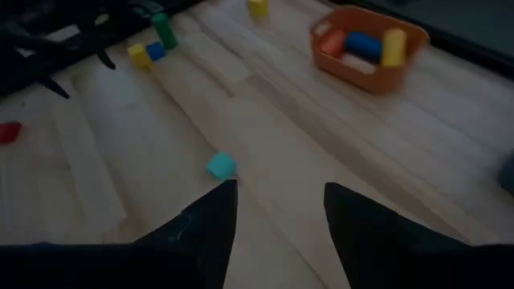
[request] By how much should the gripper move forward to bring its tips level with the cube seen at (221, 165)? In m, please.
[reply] 0.208m
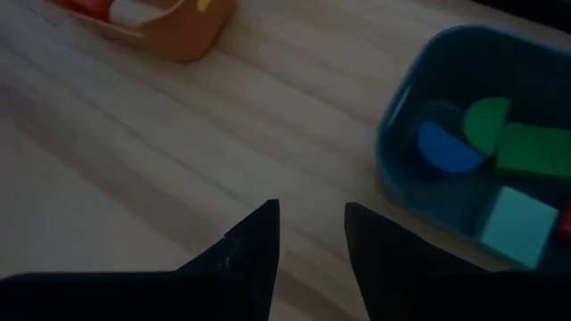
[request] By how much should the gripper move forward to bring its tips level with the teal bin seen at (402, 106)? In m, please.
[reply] 0.067m
